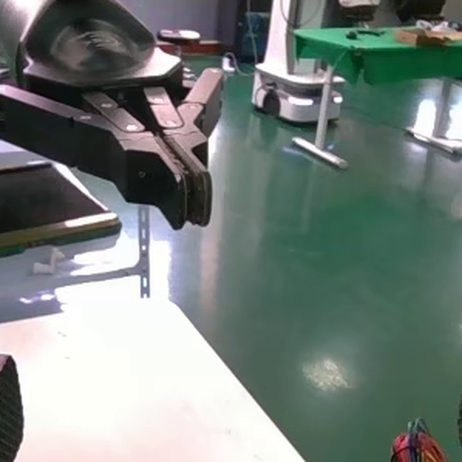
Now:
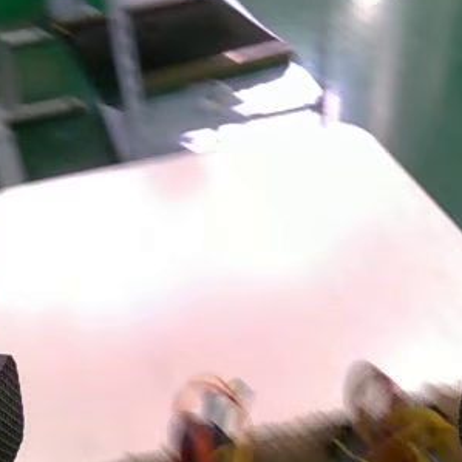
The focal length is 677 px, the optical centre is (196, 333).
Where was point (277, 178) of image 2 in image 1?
[95, 345]
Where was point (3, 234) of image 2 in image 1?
out of view
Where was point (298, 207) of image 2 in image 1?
[113, 372]
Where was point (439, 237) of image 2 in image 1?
[233, 400]
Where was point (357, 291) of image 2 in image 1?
[162, 450]
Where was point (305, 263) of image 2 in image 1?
[117, 425]
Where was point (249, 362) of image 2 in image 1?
out of view
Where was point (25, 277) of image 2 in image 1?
out of view
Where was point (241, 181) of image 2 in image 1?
[63, 347]
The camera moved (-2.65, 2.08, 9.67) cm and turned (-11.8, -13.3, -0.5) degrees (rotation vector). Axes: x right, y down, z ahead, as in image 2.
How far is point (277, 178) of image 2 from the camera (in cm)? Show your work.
In image 1: (95, 345)
Lens distortion: small
Without the rotation = (95, 345) rotated by (11.8, 13.3, 0.5) degrees = (254, 204)
Parallax in y = 204 − 178 = 26 px
Pixels from centre = 204 − 333 = -129 px
Depth = (focal length × move down − pixels from centre × move ahead) ÷ parallax = (677 × 2.08 − (-129) × 9.67) ÷ 26 = (1408.16 − (-1247.43)) ÷ 26 = 2655.59 ÷ 26 = 102.1 cm
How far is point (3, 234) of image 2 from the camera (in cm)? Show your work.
In image 1: out of view, so can't triangulate
Depth by eye ≈ 101.5 cm
